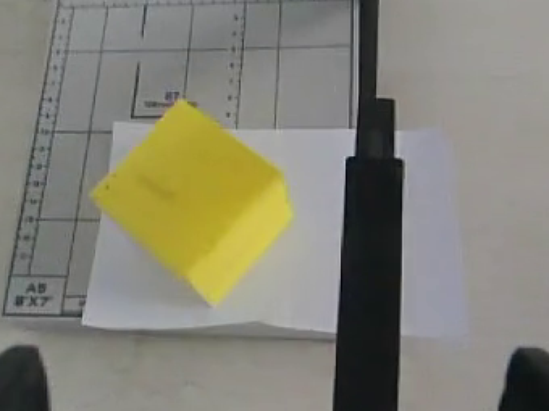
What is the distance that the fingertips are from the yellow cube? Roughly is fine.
227 mm.
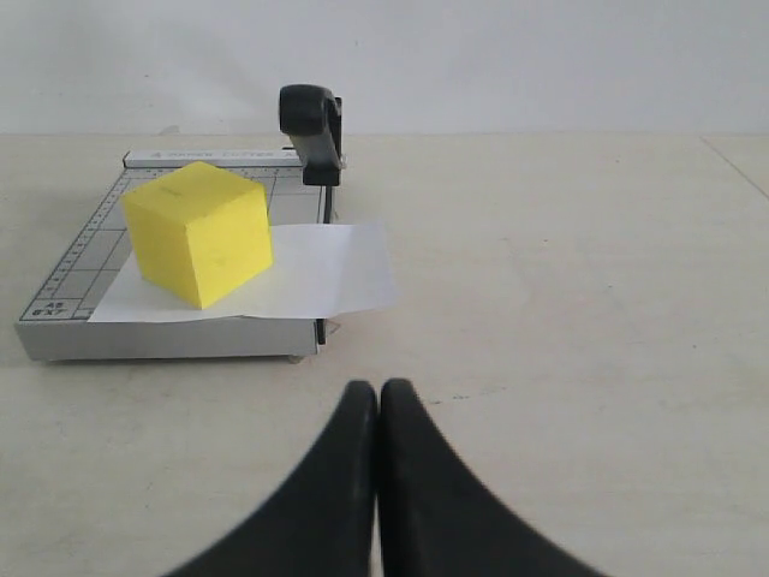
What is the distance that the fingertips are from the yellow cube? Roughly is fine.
245 mm.
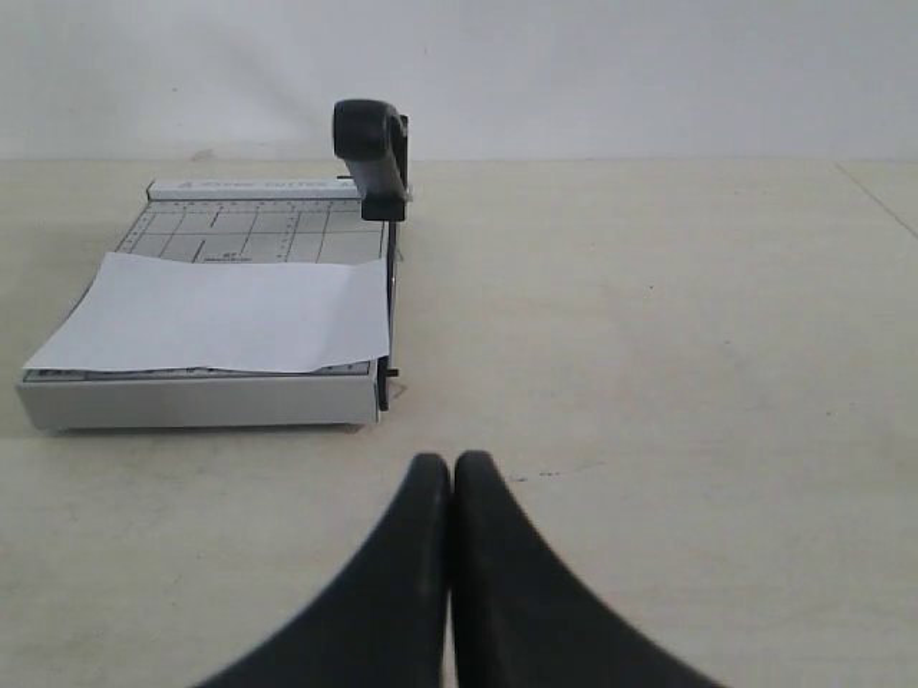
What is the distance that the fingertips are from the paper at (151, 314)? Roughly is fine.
332 mm.
